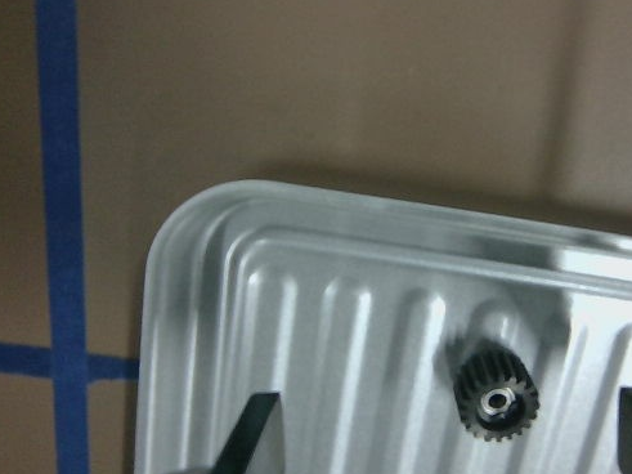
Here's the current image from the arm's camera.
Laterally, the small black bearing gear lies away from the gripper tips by 12 mm right.
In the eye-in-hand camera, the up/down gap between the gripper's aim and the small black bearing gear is 6 mm up.
